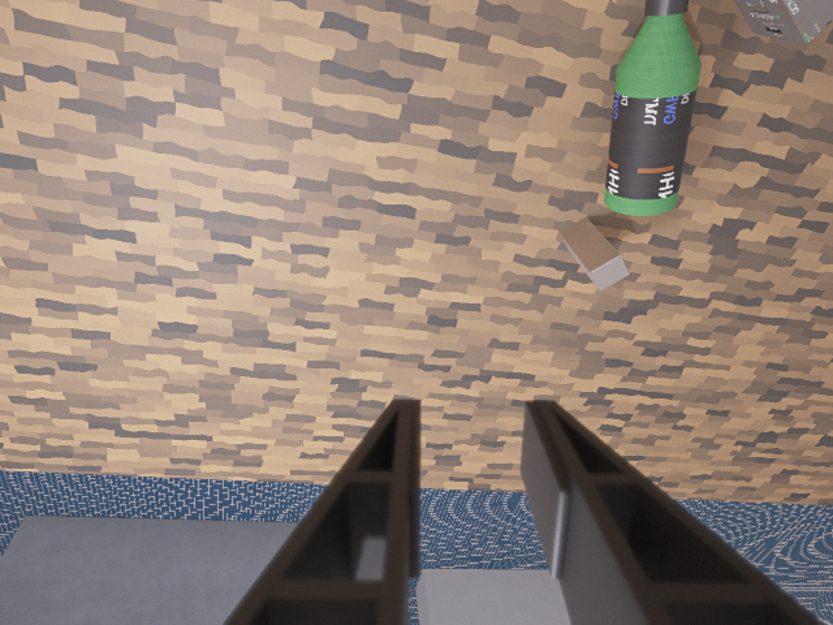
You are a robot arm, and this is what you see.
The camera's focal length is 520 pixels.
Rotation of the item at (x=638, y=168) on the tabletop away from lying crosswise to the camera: 83°
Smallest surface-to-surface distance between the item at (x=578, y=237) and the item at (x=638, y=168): 0.024 metres
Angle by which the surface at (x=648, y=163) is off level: 23°
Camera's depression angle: 55°
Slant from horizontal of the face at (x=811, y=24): 0°
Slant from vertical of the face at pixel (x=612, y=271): 90°
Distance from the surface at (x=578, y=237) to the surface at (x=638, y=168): 0.088 metres
